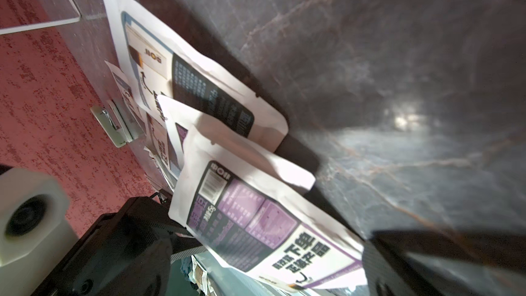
In the left-right direction, the purple pouch @ (253, 228) is displaced from the claw by 0.6 cm left.
The distance from the fingertips to the grey-blue pouch @ (196, 83) is 8.8 cm.
The axial distance from the jaws to the purple pouch @ (253, 228) is 1.6 cm.
